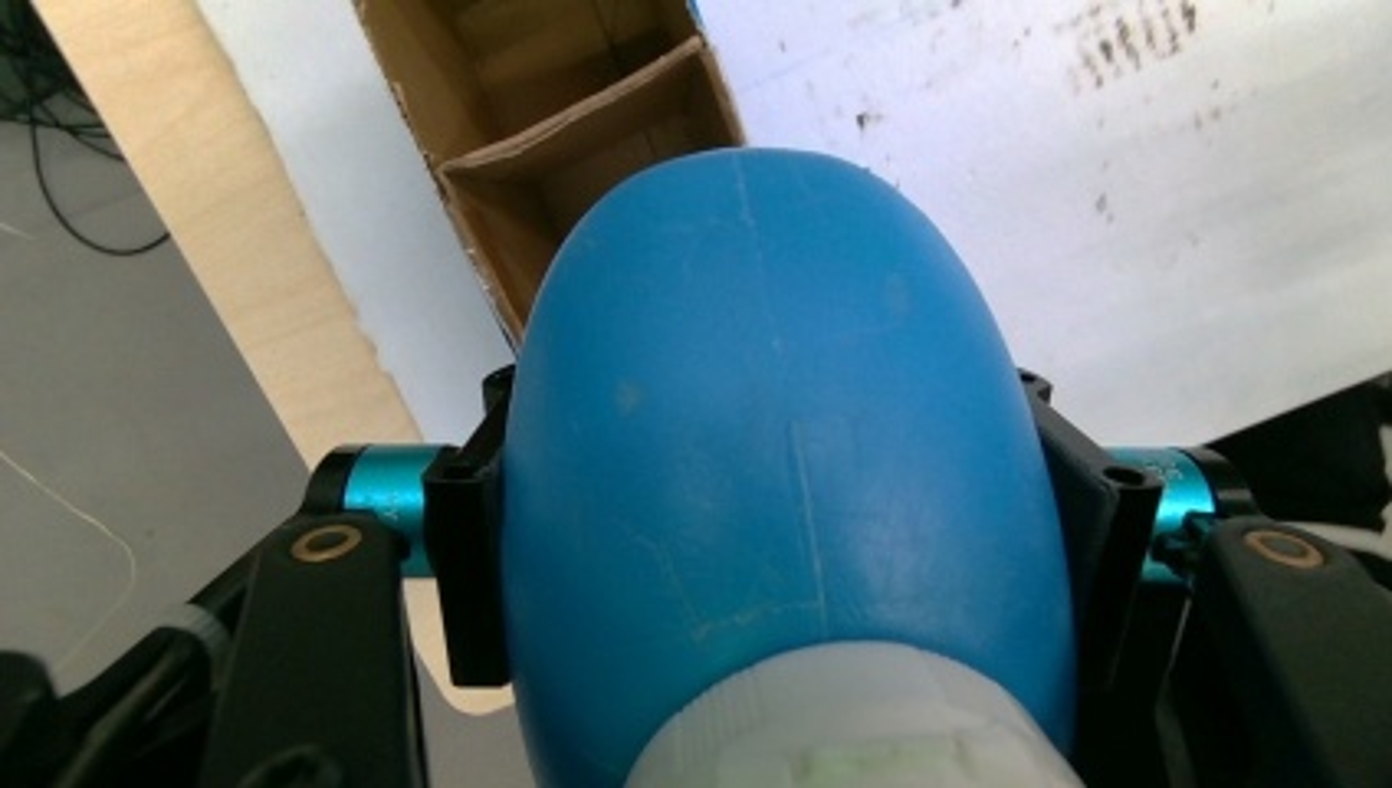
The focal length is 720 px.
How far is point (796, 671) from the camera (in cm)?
6.0
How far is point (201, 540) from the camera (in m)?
1.199
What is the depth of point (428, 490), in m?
0.080
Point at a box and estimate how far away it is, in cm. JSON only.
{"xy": [559, 90], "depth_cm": 38.2}
